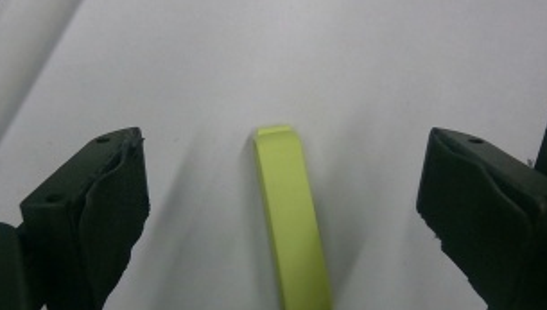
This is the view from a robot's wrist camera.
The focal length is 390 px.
Query: Give the 3D distance separating the yellow-green clip at (291,241) and the point at (519,36).
[a] 11.4 centimeters
[b] 24.6 centimeters
Result: [a] 11.4 centimeters
Query: Which sits further from the lens, the yellow-green clip at (291,241) or the point at (381,128)?
[a] the yellow-green clip at (291,241)
[b] the point at (381,128)
Result: [b] the point at (381,128)
Query: How far into the scene is the point at (321,18), counting from the camera?
[a] 6.2 centimeters
[b] 2.9 centimeters
[c] 1.3 centimeters
[d] 13.3 centimeters
Result: [d] 13.3 centimeters
Query: what is distance of the point at (239,94) to the camera
[a] 12.4 centimeters
[b] 5.7 centimeters
Result: [a] 12.4 centimeters
